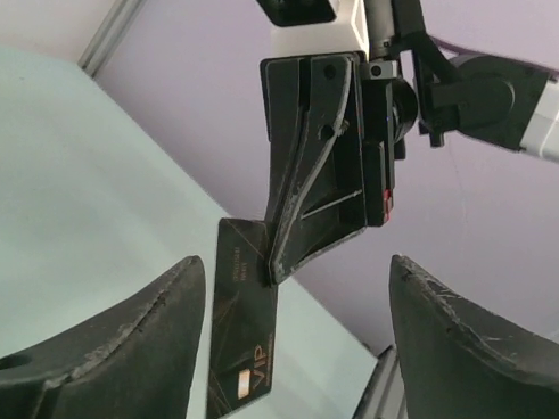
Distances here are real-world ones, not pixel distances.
Operator: How far from the spot at x=494, y=231 is the spot at x=196, y=284?
Robot: Roughly 26.2 in.
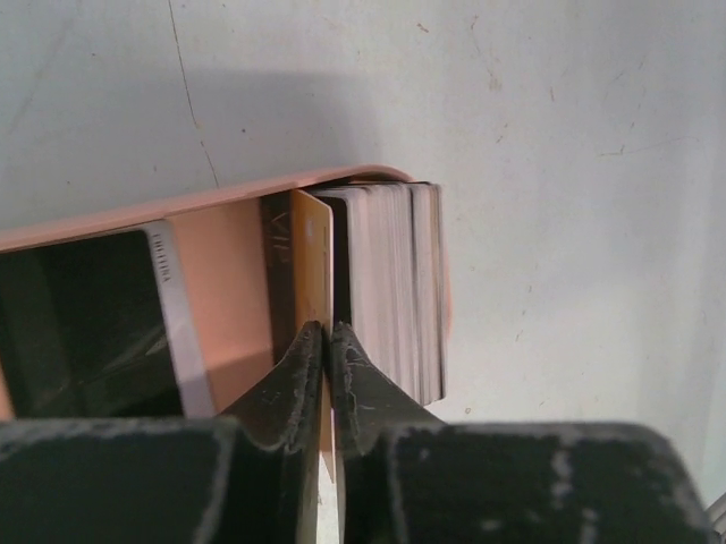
Operator: How far from the spot at x=318, y=346 is the spot at x=76, y=300?
Robot: Roughly 3.7 in.
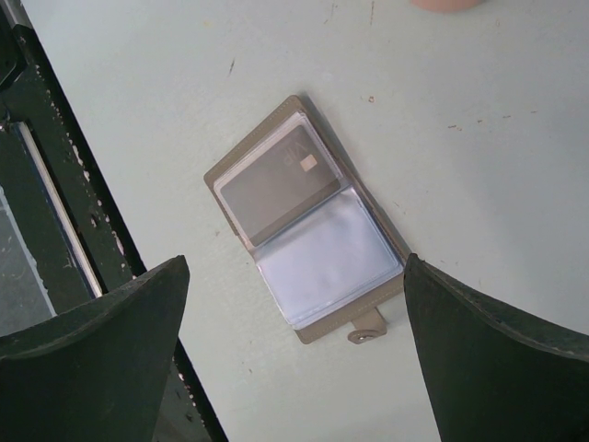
Operator: How far from the spot at x=261, y=258 is the spot at x=327, y=119?
Robot: Roughly 4.5 in.
